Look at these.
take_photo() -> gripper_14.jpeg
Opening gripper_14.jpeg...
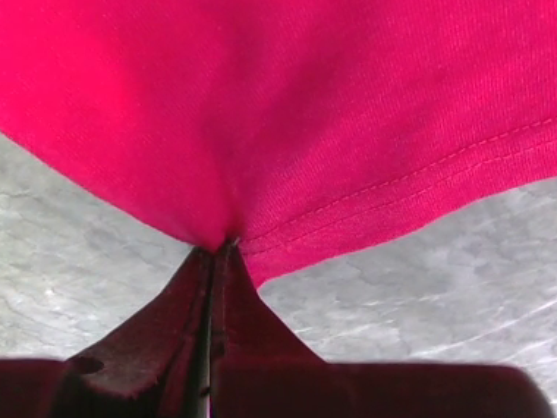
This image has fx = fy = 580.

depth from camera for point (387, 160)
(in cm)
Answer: Roughly 13.1 cm.
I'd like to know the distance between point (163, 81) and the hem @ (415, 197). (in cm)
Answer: Roughly 7.0 cm.
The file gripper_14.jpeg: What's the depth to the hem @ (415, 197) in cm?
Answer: Roughly 14.3 cm.
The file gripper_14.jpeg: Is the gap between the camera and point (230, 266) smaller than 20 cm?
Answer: Yes.
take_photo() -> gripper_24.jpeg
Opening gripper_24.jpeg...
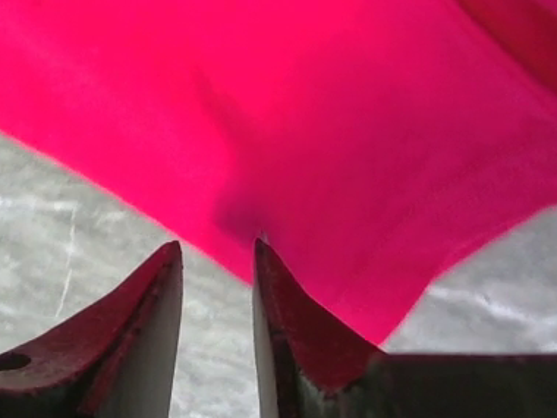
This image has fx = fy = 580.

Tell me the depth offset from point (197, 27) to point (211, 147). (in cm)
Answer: Roughly 2.3 cm.
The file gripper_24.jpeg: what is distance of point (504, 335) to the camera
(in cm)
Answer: Roughly 20.6 cm.
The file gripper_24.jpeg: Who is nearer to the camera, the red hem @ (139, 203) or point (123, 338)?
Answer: Point (123, 338).
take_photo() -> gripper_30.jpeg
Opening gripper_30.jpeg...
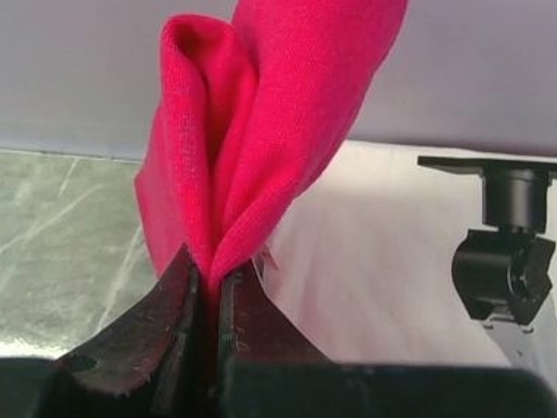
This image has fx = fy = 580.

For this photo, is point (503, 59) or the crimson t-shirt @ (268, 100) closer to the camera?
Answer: The crimson t-shirt @ (268, 100).
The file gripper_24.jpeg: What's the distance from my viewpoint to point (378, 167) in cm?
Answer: Roughly 15.4 cm.
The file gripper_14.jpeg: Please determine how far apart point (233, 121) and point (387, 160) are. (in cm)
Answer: Roughly 3.8 cm.
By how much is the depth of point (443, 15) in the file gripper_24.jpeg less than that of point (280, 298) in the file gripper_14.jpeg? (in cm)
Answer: 5.0 cm.
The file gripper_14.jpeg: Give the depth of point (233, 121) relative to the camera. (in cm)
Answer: Roughly 11.3 cm.
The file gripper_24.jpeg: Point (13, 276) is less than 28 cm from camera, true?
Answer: Yes.
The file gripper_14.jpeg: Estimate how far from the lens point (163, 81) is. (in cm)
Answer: Roughly 10.2 cm.
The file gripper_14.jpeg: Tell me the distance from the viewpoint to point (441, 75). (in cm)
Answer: Roughly 11.3 cm.
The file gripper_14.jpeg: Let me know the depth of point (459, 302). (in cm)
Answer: Roughly 19.8 cm.
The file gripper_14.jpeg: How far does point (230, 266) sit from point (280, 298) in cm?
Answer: Roughly 5.2 cm.
